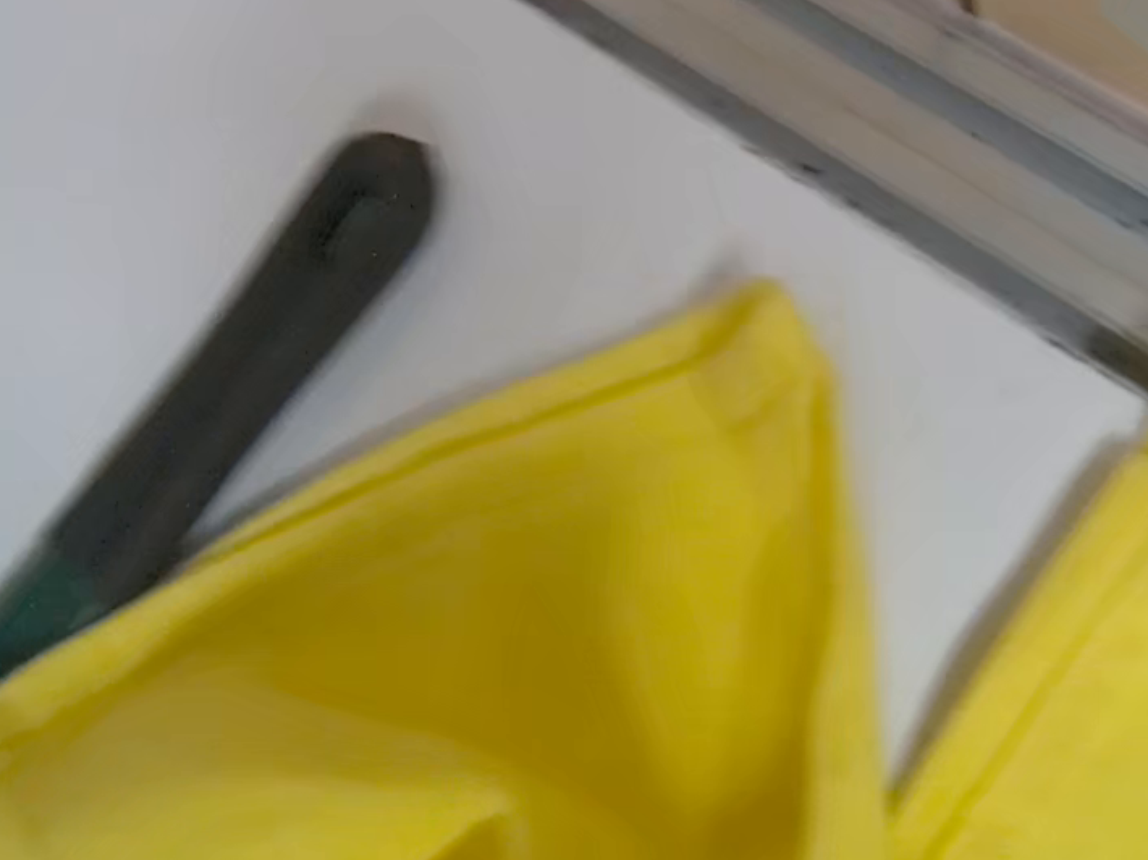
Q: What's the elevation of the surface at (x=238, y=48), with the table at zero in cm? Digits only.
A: 0.0
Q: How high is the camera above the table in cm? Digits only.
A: 20.5
